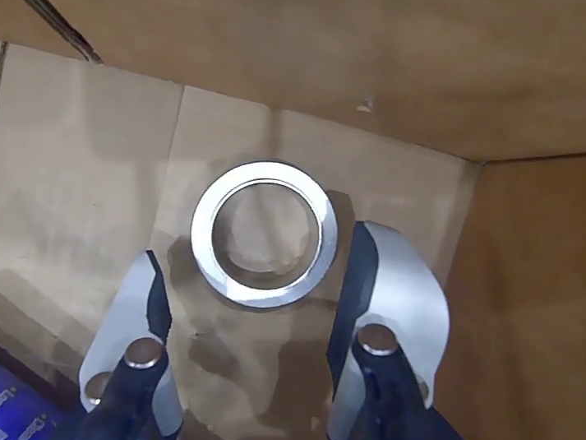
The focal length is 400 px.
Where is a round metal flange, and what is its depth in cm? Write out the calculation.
Pixel: (241, 178)
Edge pixels: (212, 286), (315, 183)
Span in the image = √((315 − 212)² + (286 − 183)²) = 146 px
Actual span ≈ 5.3 cm
Distance = focal length × actual span / span in the image = 400 × 5.3 / 146 = 14.5 cm
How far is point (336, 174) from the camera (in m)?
0.16
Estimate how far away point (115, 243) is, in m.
0.15
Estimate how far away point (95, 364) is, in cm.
9.0
